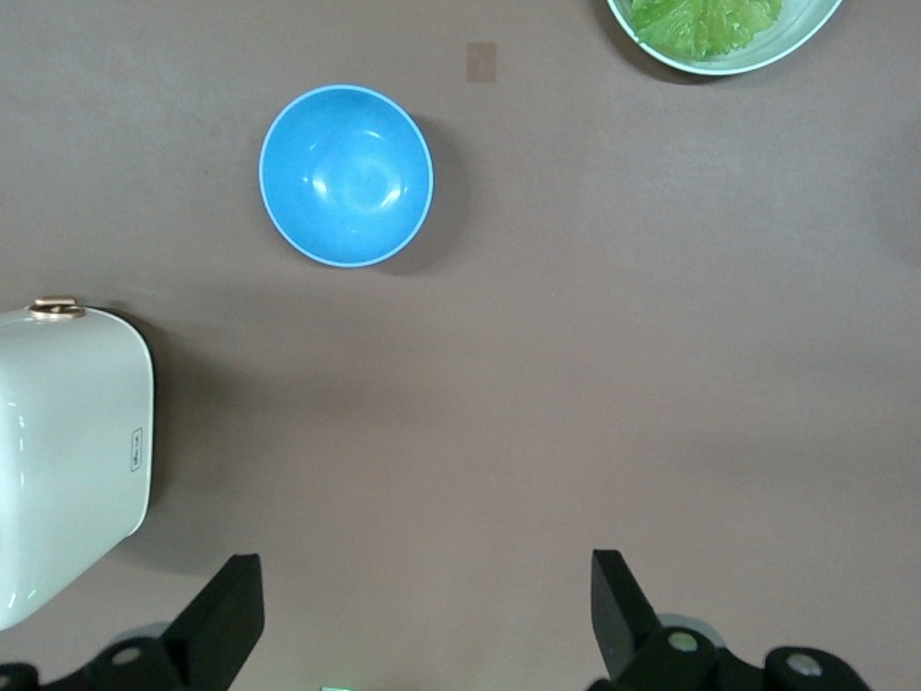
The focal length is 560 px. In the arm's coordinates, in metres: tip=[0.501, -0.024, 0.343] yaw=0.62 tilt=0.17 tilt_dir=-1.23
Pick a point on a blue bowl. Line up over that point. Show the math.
Blue bowl: pixel (344, 174)
Where the gripper would land: (472, 323)
Error right in the picture ≈ -0.106 m
Error up in the picture ≈ 0.130 m
Picture right, in the arm's axes = (cos(yaw), sin(yaw)) = (cos(0.62), sin(0.62)) = (0.814, 0.581)
Picture up, in the arm's axes = (-sin(yaw), cos(yaw)) = (-0.581, 0.814)
Move = error right × picture right + error up × picture up = -0.106 × (0.814, 0.581) + 0.130 × (-0.581, 0.814) = (-0.162, 0.044) m
New position = tip + move = (0.501, -0.024) + (-0.162, 0.044) = (0.339, 0.020) m
Length of the move = √((-0.162)² + 0.044²) = 0.168 m
Lined up already (within 0.02 m)? 0.168 ≥ 0.02, so no
